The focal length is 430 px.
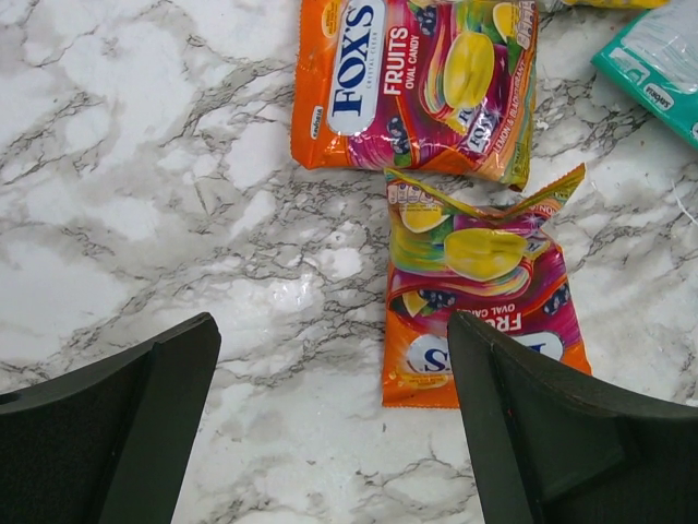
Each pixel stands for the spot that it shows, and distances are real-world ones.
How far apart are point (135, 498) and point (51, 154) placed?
0.982ft

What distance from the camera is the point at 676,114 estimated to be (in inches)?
11.21

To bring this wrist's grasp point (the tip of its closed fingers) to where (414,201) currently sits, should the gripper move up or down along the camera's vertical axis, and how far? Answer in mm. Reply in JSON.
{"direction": "up", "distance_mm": 58}

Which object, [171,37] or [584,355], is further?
[171,37]

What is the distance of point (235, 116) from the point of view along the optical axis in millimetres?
304

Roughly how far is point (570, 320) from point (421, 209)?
4.62 inches

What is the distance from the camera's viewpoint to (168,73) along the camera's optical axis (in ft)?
1.000

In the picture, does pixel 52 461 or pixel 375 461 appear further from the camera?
pixel 375 461

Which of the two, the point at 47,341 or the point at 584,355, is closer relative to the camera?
the point at 584,355

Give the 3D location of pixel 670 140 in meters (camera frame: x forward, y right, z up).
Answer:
(0.305, 0.229, 0.092)

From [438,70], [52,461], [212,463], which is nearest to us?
[52,461]

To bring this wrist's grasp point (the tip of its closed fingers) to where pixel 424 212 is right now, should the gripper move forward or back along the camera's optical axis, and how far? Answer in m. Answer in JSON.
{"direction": "forward", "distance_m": 0.100}

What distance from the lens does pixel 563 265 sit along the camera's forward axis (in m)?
0.261

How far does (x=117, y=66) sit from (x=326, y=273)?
213 mm

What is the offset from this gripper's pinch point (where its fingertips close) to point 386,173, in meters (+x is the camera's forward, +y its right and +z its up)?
(0.120, 0.028, 0.078)

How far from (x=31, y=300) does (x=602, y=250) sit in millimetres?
405

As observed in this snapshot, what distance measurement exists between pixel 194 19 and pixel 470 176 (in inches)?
9.02

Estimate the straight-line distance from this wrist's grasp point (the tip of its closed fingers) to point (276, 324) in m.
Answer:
0.157

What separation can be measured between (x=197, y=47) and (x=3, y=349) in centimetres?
25.3

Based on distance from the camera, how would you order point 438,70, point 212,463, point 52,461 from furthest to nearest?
point 212,463, point 438,70, point 52,461

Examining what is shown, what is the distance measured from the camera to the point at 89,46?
30.5 centimetres

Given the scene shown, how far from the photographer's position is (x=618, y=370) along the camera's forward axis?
0.298m

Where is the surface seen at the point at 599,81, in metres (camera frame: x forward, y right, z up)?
(0.306, 0.178, 0.135)

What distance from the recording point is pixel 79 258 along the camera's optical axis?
29.9cm

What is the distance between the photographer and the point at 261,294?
29.8 cm

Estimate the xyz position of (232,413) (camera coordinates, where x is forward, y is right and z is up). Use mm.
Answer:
(295, -83, -101)

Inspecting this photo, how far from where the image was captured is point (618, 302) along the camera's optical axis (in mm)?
300
